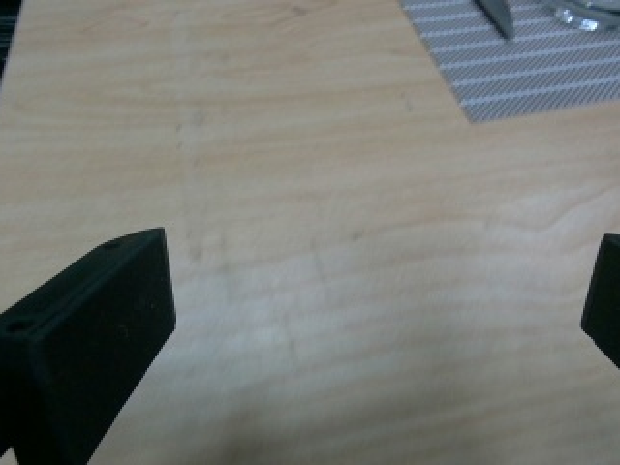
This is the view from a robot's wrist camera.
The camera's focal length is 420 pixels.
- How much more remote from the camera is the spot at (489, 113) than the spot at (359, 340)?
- 0.048 metres
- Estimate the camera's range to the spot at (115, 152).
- 0.178 metres
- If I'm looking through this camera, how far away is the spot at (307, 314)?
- 0.135 metres
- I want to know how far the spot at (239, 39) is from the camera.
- 0.214 metres
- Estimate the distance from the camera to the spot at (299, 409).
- 0.120 metres
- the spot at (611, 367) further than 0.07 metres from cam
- yes
